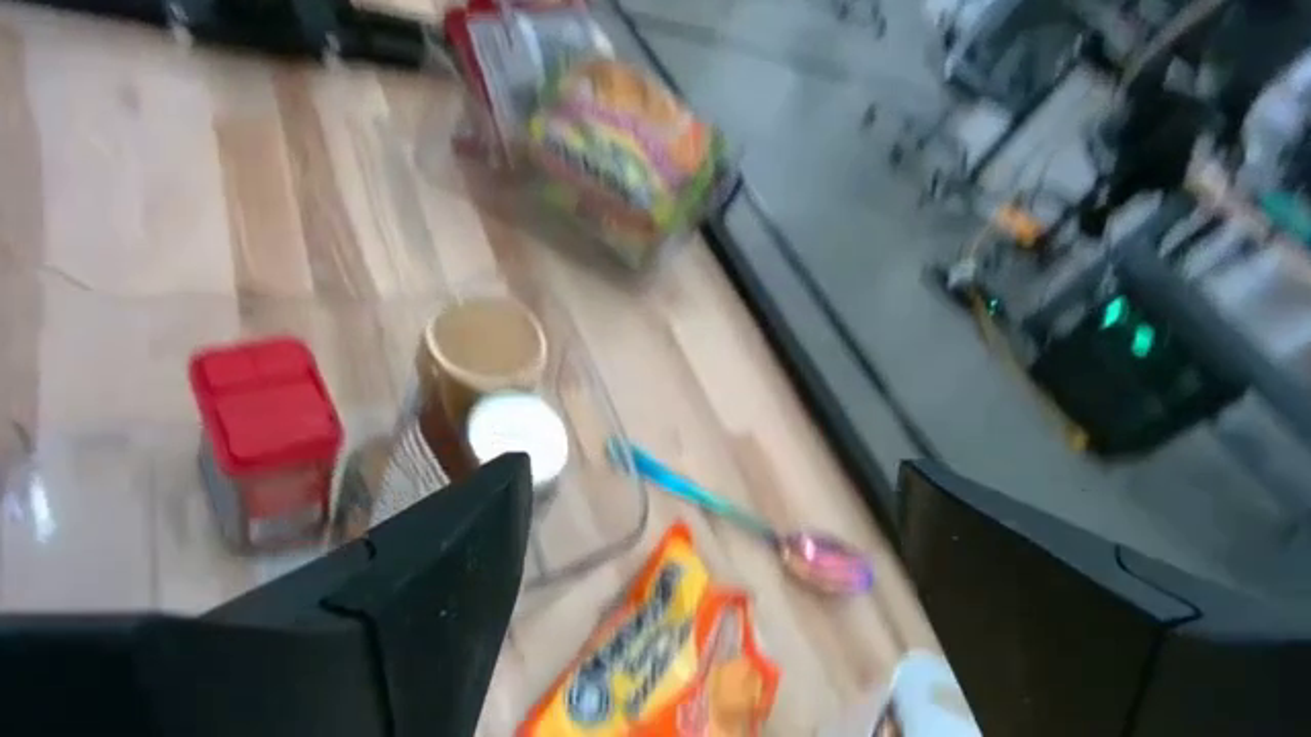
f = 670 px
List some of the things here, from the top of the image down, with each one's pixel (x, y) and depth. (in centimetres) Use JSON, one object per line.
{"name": "red food package", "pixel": [504, 52], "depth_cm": 51.0}
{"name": "colorful food package", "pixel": [613, 148], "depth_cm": 49.9}
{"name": "jar with brown lid", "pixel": [478, 347], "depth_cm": 31.3}
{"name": "black electronic device", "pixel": [1123, 375], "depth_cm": 245.1}
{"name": "jar with red lid", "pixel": [273, 432], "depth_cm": 27.3}
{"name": "clear plastic bin", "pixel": [105, 504], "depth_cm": 30.6}
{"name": "spoon with blue handle", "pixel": [824, 564], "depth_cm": 44.7}
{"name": "colorful food package", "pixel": [681, 656], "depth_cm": 33.6}

